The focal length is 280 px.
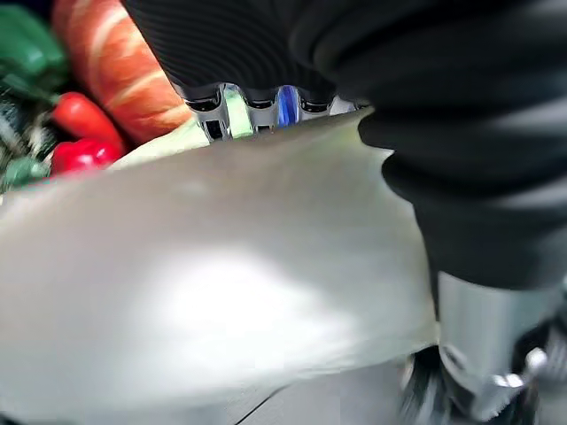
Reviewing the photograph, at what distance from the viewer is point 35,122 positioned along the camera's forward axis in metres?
0.293

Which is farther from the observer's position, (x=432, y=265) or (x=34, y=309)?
(x=34, y=309)

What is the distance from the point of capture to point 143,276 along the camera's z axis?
85 mm

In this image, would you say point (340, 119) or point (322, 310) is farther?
point (340, 119)

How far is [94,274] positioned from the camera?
0.284 ft

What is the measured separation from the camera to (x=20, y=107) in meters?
0.283

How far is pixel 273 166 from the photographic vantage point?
9.1 cm

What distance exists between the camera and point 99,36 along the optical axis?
0.279 meters

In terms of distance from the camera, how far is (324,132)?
0.098 metres

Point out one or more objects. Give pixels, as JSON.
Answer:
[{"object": "cabbage", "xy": [213, 275]}]

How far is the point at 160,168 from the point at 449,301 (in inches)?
3.86

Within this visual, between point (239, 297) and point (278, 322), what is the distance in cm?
1.3

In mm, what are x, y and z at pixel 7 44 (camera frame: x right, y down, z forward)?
(-260, -171, 250)

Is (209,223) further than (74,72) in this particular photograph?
No

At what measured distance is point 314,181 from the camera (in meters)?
0.084

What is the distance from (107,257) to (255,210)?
0.160ft

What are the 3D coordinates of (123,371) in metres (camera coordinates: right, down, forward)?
(-0.052, 0.045, 0.088)

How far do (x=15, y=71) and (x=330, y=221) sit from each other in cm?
35.9
